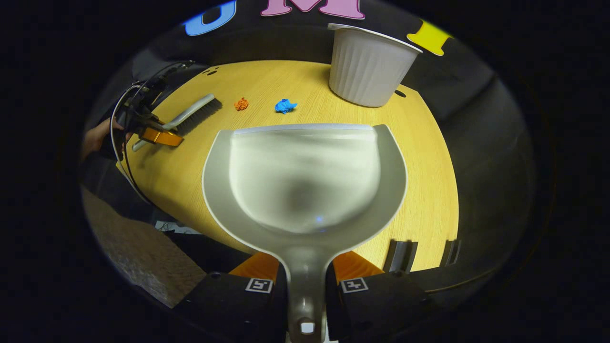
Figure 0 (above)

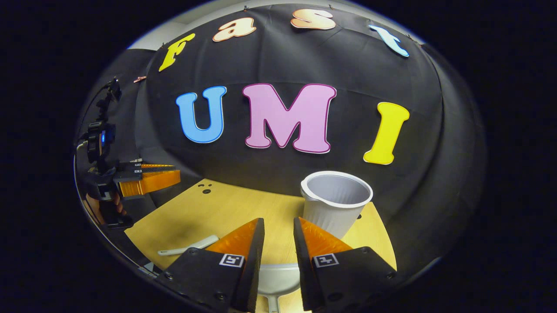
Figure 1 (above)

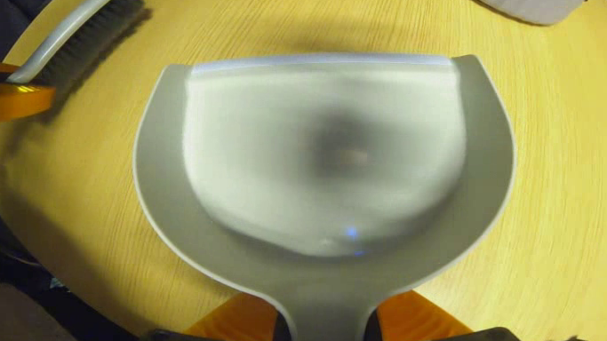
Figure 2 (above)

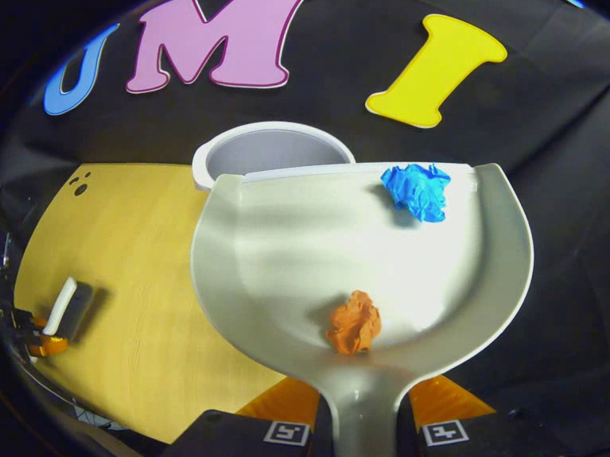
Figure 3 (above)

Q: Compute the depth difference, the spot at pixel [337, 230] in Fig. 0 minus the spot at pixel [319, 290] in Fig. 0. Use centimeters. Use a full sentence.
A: Taking the spot at pixel [319, 290] in Fig. 0 as the reference, the spot at pixel [337, 230] in Fig. 0 is farther away by 6.9 cm.
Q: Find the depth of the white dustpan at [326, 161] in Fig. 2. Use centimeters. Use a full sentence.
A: The range from the camera to the white dustpan at [326, 161] in Fig. 2 is 16.6 cm.
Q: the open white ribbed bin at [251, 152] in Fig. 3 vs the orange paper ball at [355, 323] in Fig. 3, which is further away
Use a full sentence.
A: Of the open white ribbed bin at [251, 152] in Fig. 3 and the orange paper ball at [355, 323] in Fig. 3, the one sitting further away is the open white ribbed bin.
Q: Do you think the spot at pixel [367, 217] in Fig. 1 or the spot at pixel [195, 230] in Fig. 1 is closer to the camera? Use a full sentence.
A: In the comparison between the spot at pixel [367, 217] in Fig. 1 and the spot at pixel [195, 230] in Fig. 1, the closer to the camera is the spot at pixel [195, 230] in Fig. 1.
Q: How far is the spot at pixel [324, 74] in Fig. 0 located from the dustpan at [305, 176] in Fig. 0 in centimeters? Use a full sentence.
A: In the real scene, the spot at pixel [324, 74] in Fig. 0 and the dustpan at [305, 176] in Fig. 0 are separated by 46.7 cm, point to point.
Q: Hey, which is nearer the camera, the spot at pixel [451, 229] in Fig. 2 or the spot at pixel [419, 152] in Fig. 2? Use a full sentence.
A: The nearer to the camera, of the spot at pixel [451, 229] in Fig. 2 and the spot at pixel [419, 152] in Fig. 2, is the spot at pixel [451, 229] in Fig. 2.
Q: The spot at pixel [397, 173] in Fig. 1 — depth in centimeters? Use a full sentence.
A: The camera sees the spot at pixel [397, 173] in Fig. 1 at a depth of 48.0 cm.
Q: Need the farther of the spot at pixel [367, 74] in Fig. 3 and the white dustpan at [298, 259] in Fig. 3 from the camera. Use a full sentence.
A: Depth comparison of the spot at pixel [367, 74] in Fig. 3 and the white dustpan at [298, 259] in Fig. 3: the farther is the spot at pixel [367, 74] in Fig. 3.
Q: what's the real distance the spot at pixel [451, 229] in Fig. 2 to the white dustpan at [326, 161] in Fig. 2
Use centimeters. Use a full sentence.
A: The straight-line distance between the spot at pixel [451, 229] in Fig. 2 and the white dustpan at [326, 161] in Fig. 2 is 8.2 cm.
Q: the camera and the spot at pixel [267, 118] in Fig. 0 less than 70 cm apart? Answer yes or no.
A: yes
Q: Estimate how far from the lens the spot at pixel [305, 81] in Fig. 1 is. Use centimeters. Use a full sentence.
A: From the lens, the spot at pixel [305, 81] in Fig. 1 is about 39.0 cm away.
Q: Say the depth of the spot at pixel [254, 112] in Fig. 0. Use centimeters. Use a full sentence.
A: The camera is separated from the spot at pixel [254, 112] in Fig. 0 by 32.7 cm.
